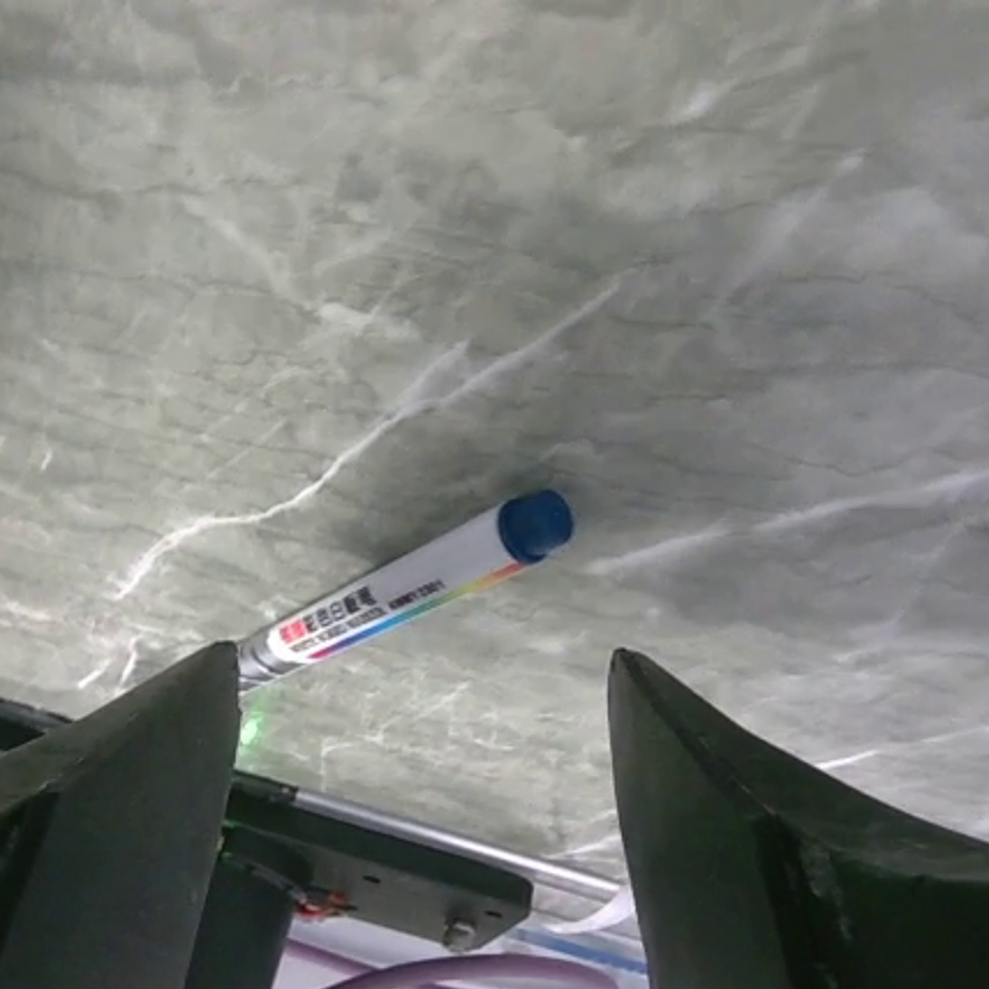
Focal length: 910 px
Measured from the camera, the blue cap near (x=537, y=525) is 14 centimetres away.
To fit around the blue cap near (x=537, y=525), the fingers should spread 1 centimetre.
